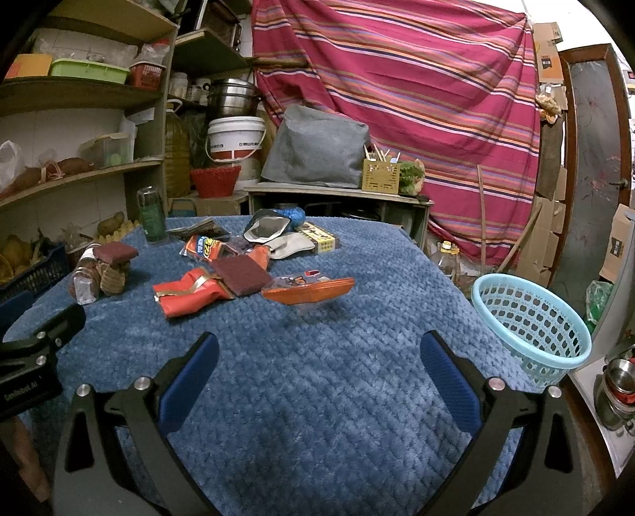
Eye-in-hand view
The depth gap between point 355,187 and the farther point 520,186 is 15.8 centimeters.
The camera sees point 199,225 at a depth of 37.6 centimeters.
The camera is separated from point 434,393 by 16.2 centimeters.
